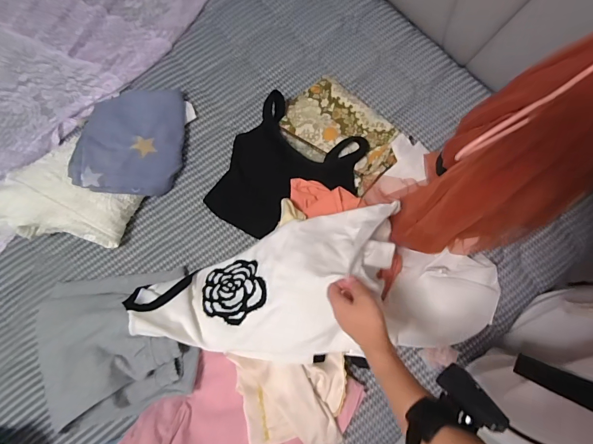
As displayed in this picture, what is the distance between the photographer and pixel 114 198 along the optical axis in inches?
27.90

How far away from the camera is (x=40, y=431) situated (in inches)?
26.74

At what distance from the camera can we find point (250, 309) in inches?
25.27

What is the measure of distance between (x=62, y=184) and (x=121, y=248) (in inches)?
6.66

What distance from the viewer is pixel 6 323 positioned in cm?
73.7

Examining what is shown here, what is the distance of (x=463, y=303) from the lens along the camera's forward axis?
659 millimetres

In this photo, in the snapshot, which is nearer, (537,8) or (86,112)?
(537,8)

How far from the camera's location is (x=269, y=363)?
64.9 centimetres

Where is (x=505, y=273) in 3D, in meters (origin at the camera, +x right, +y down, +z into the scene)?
(0.421, 0.105, 0.711)

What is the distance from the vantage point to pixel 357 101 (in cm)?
78.3

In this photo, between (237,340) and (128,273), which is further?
(128,273)

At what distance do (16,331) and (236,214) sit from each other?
0.516 m

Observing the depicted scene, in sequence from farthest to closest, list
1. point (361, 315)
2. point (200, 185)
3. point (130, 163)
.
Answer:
1. point (200, 185)
2. point (130, 163)
3. point (361, 315)

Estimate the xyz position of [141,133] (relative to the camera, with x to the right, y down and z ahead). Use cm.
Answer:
(-32.5, -18.5, 73.6)

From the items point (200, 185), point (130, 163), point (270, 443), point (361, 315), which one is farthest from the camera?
point (200, 185)

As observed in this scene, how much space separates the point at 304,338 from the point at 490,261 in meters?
0.396

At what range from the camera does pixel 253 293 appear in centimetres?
64.9

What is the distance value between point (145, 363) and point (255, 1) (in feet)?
2.834

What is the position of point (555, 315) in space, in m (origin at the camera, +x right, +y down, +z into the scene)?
(0.451, 0.162, 0.613)

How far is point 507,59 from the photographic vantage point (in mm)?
771

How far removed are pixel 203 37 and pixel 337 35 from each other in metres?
0.329

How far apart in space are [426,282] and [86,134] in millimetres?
737

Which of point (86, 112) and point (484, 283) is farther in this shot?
point (86, 112)
